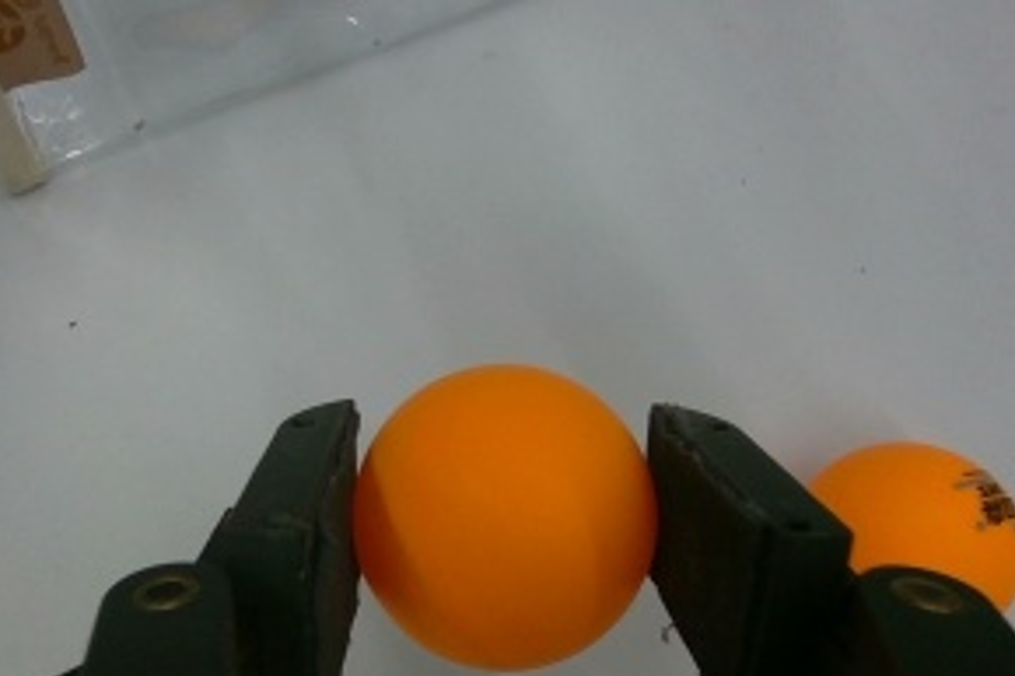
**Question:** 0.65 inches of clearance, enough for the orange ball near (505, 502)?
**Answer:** No

